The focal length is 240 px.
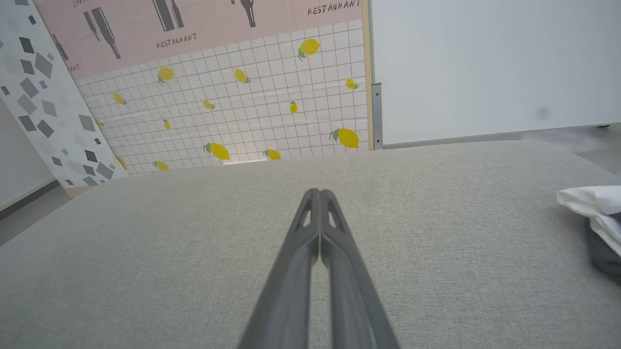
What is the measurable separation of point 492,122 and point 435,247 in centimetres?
107.6

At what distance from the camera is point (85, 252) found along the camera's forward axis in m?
0.338

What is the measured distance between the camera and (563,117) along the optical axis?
3.200 ft

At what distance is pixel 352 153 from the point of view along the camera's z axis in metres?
0.488

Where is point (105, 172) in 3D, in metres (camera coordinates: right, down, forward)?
(-1.123, -0.005, 1.268)

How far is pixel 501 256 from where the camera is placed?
0.219 m

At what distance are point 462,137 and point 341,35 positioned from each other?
71.3 cm

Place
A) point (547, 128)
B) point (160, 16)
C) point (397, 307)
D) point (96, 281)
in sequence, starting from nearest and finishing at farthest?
point (397, 307) → point (96, 281) → point (160, 16) → point (547, 128)

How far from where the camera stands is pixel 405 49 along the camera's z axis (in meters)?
0.931

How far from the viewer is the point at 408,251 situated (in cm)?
24.1

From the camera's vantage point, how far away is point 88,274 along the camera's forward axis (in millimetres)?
297

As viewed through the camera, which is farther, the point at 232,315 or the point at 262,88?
the point at 262,88

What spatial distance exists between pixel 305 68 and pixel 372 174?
0.634m

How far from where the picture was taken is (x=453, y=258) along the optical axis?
0.742 ft

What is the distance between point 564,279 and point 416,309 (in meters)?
0.130

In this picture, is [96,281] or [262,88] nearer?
[96,281]

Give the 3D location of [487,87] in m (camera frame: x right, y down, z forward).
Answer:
(0.724, -0.352, 0.960)

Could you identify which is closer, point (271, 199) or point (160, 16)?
point (271, 199)

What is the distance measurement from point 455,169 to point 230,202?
1.163 feet

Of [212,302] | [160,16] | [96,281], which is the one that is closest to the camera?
[212,302]

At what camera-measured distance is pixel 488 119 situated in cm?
102.4

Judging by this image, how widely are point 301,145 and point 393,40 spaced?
54.7 cm

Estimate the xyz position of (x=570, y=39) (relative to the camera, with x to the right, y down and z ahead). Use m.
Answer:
(0.976, -0.505, 0.837)
